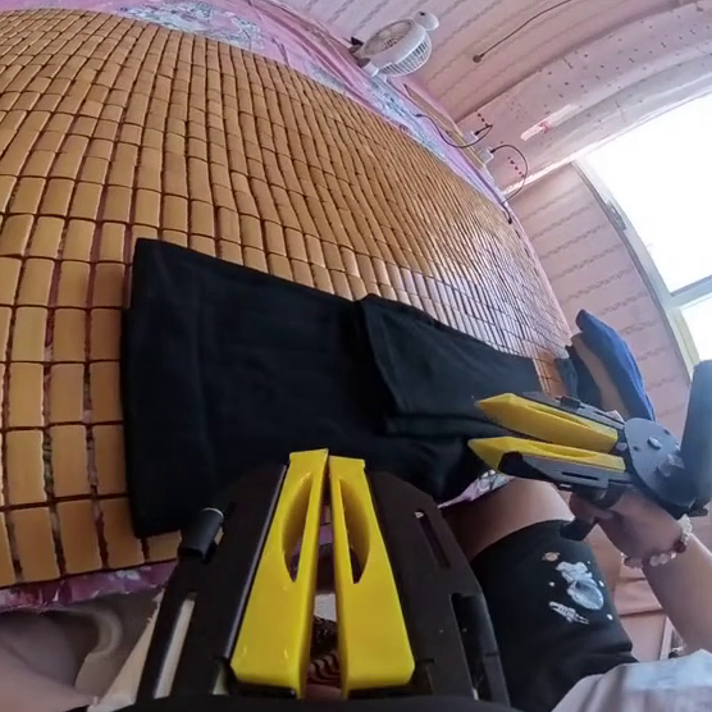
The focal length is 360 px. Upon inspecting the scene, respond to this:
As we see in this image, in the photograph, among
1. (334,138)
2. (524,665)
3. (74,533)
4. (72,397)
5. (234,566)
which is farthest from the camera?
(334,138)

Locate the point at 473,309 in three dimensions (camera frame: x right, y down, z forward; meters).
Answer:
(0.197, -0.085, 0.607)

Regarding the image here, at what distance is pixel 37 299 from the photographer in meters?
0.182

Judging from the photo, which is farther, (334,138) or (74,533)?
(334,138)

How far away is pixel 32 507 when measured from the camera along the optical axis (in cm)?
13.0

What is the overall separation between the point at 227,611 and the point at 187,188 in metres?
0.356

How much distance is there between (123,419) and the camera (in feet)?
0.610

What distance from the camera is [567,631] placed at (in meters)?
0.235

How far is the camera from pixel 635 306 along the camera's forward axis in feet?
4.748

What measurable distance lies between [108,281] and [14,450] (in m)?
0.131

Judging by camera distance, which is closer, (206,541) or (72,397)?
(206,541)

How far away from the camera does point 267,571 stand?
6.8 cm

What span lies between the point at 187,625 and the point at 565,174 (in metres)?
2.287

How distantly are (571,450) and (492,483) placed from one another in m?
0.276

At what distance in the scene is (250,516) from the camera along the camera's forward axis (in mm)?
83

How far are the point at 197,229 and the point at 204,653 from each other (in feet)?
1.039

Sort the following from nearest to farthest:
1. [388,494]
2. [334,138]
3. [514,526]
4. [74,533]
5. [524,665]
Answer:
1. [388,494]
2. [74,533]
3. [524,665]
4. [514,526]
5. [334,138]

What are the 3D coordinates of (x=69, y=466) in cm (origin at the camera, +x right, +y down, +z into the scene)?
(-15.8, 5.1, 15.4)

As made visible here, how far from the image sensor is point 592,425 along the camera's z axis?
236mm

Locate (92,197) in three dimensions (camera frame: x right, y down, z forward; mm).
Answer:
(-204, -143, 239)

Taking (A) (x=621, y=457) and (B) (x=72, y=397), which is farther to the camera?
(A) (x=621, y=457)

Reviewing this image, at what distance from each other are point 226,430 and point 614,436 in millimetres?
278

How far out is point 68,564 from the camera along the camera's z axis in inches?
5.20
